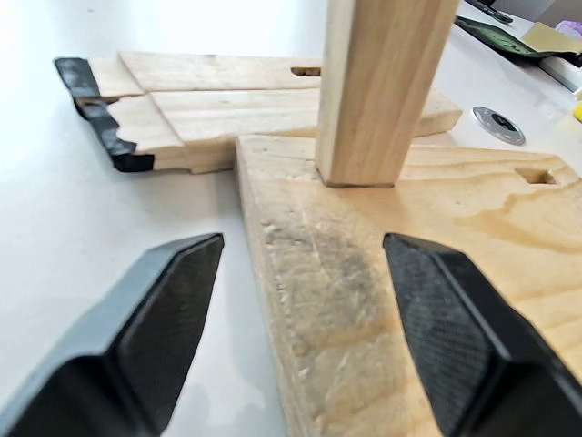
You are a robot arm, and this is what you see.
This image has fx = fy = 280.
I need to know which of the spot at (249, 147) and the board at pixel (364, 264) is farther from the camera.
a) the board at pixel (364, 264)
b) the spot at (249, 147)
b) the spot at (249, 147)
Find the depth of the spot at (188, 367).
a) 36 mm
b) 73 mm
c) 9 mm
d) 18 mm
b) 73 mm
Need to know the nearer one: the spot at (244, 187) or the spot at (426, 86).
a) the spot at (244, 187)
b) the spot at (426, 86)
b) the spot at (426, 86)
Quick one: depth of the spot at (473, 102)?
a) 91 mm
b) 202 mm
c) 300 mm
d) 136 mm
c) 300 mm
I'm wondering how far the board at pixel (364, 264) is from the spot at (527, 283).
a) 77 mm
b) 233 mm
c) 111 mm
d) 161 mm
a) 77 mm
